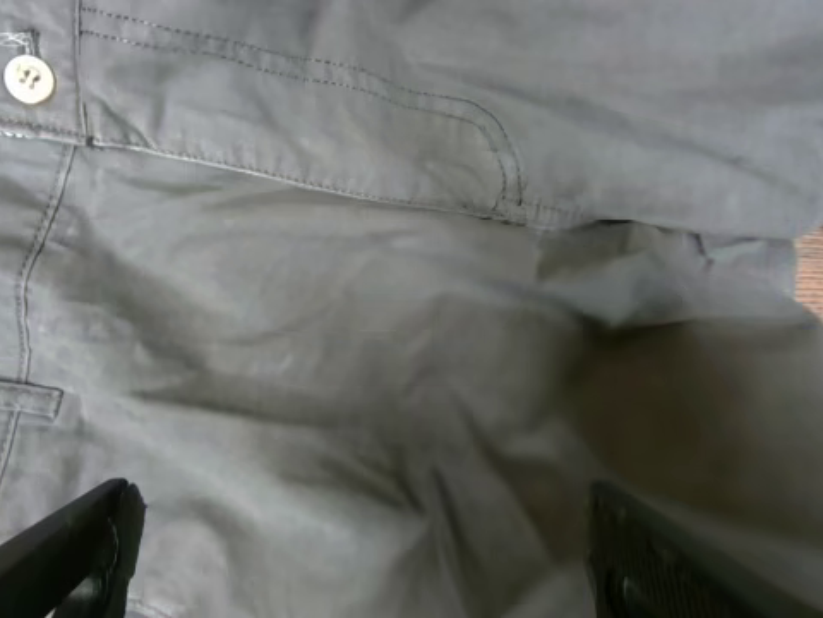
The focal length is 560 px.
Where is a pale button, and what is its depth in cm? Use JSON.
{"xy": [30, 78], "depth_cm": 18.2}
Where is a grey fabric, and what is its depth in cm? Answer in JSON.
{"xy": [232, 323], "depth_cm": 22.2}
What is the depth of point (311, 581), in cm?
24.7
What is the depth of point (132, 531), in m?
0.095
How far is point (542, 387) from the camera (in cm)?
25.4
